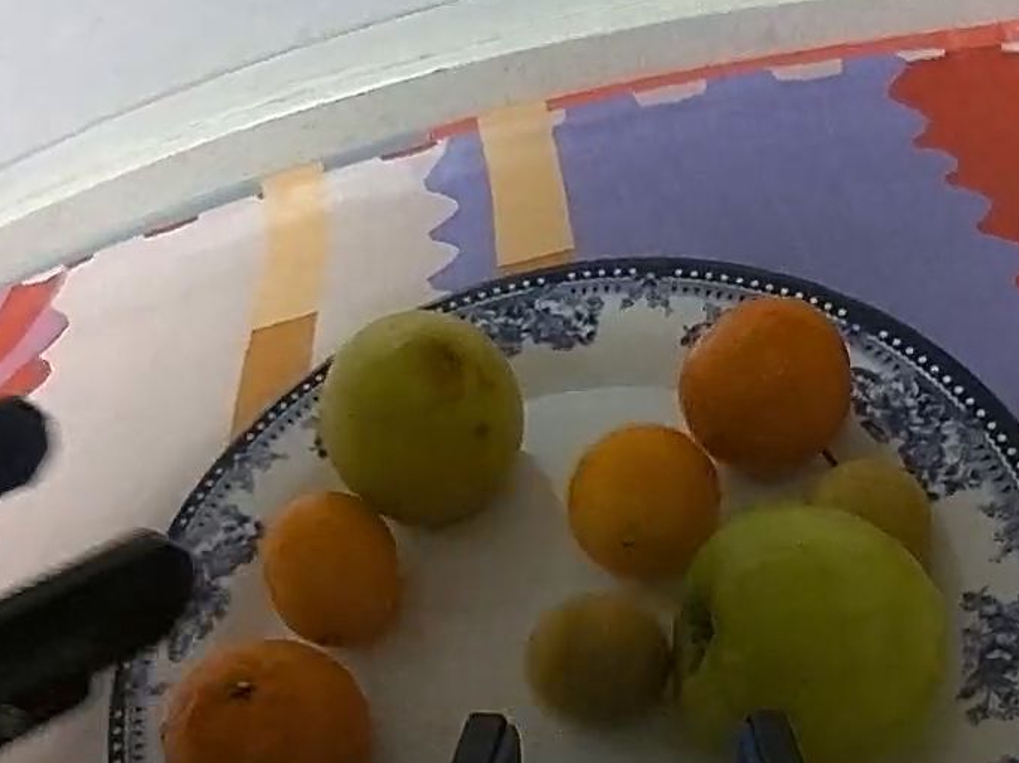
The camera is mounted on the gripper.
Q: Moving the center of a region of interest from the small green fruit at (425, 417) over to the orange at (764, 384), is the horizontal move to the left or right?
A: right
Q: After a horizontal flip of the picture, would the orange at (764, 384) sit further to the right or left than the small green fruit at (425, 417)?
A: left
